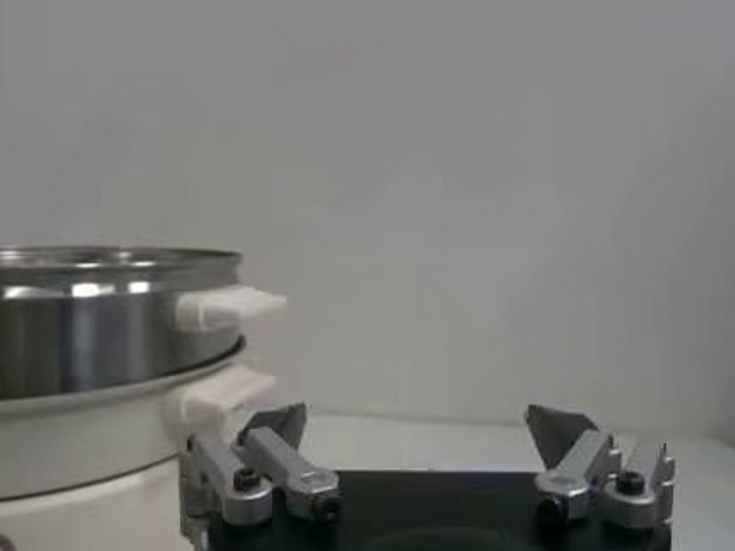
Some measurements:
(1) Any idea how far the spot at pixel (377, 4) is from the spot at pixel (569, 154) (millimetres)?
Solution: ~289 mm
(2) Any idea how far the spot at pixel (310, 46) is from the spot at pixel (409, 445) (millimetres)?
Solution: ~484 mm
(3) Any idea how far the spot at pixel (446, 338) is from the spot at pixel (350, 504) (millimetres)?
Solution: ~565 mm
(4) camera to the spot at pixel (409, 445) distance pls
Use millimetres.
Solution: I'd estimate 636 mm.
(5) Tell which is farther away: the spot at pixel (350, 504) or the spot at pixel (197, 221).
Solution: It's the spot at pixel (197, 221).
